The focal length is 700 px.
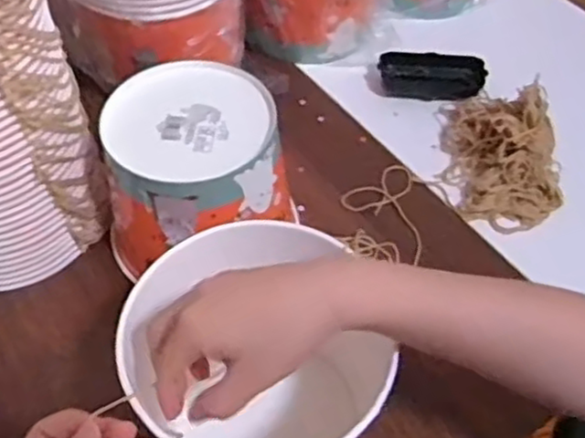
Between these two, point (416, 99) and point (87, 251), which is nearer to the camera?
point (87, 251)

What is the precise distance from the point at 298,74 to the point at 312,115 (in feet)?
0.201

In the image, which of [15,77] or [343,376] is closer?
[15,77]

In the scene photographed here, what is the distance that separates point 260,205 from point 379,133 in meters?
0.235

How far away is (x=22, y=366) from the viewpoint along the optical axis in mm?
555

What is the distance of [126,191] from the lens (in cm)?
52.3

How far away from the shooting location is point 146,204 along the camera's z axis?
518 mm

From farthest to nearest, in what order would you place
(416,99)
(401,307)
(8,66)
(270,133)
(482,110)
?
(416,99), (482,110), (270,133), (8,66), (401,307)

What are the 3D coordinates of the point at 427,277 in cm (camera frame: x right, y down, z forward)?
(7.4, 3.2, 38.3)

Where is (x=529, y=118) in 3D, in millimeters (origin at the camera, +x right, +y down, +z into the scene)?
(214, -91, 630)

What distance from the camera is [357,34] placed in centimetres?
77.1

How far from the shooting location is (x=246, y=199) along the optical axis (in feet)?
1.710

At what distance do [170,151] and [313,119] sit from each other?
0.781 feet

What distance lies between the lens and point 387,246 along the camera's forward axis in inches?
24.28

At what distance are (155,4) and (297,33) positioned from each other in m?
0.191

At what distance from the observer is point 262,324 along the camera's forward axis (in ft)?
1.156

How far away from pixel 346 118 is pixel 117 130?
28.0 centimetres

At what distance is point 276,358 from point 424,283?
9.1 centimetres

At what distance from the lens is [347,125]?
72.4cm

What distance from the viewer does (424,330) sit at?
1.213 feet

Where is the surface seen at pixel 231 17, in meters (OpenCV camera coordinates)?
(-0.059, -0.194, 0.679)

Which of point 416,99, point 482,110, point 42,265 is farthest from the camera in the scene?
point 416,99

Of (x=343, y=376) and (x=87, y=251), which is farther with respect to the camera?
(x=87, y=251)
